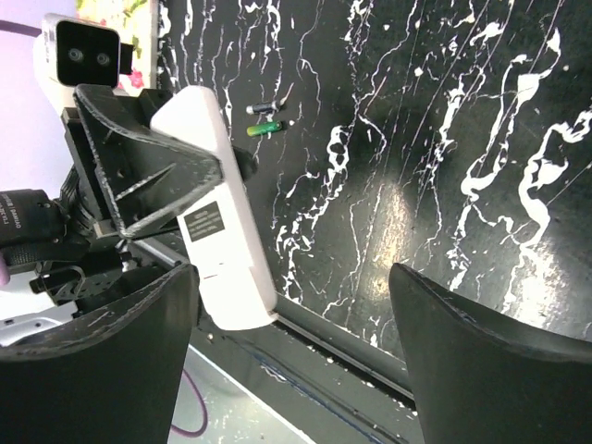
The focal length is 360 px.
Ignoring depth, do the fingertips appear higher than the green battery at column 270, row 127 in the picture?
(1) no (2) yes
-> 1
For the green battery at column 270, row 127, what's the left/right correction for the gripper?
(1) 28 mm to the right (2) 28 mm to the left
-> 2
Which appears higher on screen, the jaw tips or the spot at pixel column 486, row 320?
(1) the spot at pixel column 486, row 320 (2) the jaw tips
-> 2
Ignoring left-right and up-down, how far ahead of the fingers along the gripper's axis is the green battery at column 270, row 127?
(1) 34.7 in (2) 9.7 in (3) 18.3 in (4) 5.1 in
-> 2
